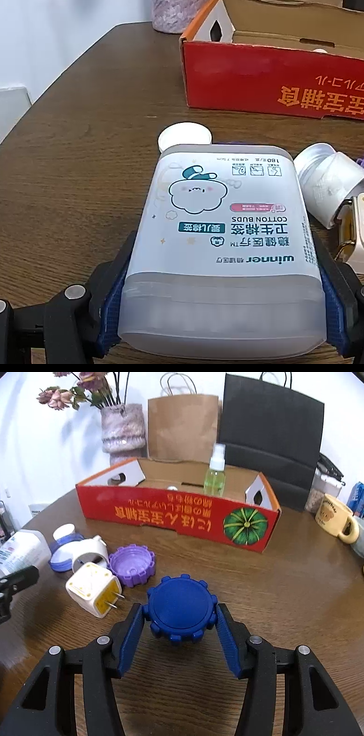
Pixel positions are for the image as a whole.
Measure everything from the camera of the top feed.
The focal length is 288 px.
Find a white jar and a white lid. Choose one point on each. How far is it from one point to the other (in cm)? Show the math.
White jar: at (332, 181), depth ≈ 15.5 cm
White lid: at (184, 134), depth ≈ 22.1 cm
Offset in the image plane ≈ 9.7 cm
Depth offset = 22.1 − 15.5 = 6.6 cm
Distance = √(offset in the image plane² + depth offset²) = √(9.7² + 6.6²) = 11.7 cm
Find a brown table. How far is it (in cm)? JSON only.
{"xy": [74, 166], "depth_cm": 21.7}
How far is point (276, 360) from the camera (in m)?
0.118
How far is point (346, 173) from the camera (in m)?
0.154
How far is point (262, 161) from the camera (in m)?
0.113
